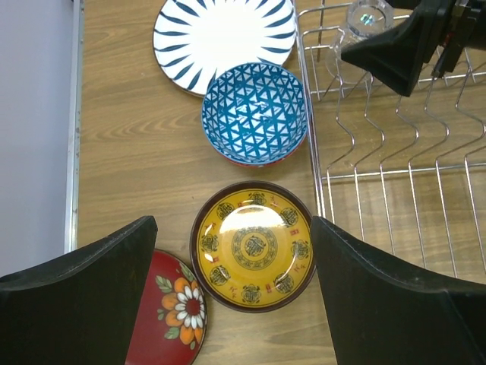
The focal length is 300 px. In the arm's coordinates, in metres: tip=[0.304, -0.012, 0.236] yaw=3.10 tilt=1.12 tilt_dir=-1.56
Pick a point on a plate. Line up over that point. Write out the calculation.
Plate: pixel (252, 256)
Where the gripper would land: (259, 244)
Gap right in the image ≈ -0.008 m
Gap up in the image ≈ -0.014 m
Image right, in the arm's axes = (cos(yaw), sin(yaw)) = (cos(3.10), sin(3.10)) = (-0.999, 0.042)
Image up, in the arm's axes = (-sin(yaw), cos(yaw)) = (-0.042, -0.999)
Move = gap right × image right + gap up × image up = -0.008 × (-0.999, 0.042) + (-0.014) × (-0.042, -0.999) = (0.009, 0.014) m
New position = tip + move = (0.304, -0.012) + (0.009, 0.014) = (0.313, 0.002) m
Length of the move = √(0.009² + 0.014²) = 0.017 m
Lined up to begin with (within 0.02 m)? 0.017 < 0.02, so yes
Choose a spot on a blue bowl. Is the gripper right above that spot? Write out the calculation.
Blue bowl: pixel (254, 117)
Where the gripper would land: (259, 244)
Gap right in the image ≈ -0.003 m
Gap up in the image ≈ 0.153 m
Image right, in the arm's axes = (cos(yaw), sin(yaw)) = (cos(3.10), sin(3.10)) = (-0.999, 0.042)
Image up, in the arm's axes = (-sin(yaw), cos(yaw)) = (-0.042, -0.999)
Move = gap right × image right + gap up × image up = -0.003 × (-0.999, 0.042) + 0.153 × (-0.042, -0.999) = (-0.003, -0.153) m
New position = tip + move = (0.304, -0.012) + (-0.003, -0.153) = (0.301, -0.165) m
Length of the move = √((-0.003)² + (-0.153)²) = 0.153 m
Lined up (within 0.02 m)? 0.153 ≥ 0.02, so no
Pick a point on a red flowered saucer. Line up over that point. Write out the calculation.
Red flowered saucer: pixel (169, 331)
Where the gripper would land: (259, 244)
Gap right in the image ≈ -0.107 m
Gap up in the image ≈ -0.101 m
Image right, in the arm's axes = (cos(yaw), sin(yaw)) = (cos(3.10), sin(3.10)) = (-0.999, 0.042)
Image up, in the arm's axes = (-sin(yaw), cos(yaw)) = (-0.042, -0.999)
Move = gap right × image right + gap up × image up = -0.107 × (-0.999, 0.042) + (-0.101) × (-0.042, -0.999) = (0.111, 0.096) m
New position = tip + move = (0.304, -0.012) + (0.111, 0.096) = (0.415, 0.084) m
Length of the move = √(0.111² + 0.096²) = 0.147 m
Lined up to begin with (within 0.02 m)? 0.147 ≥ 0.02, so no
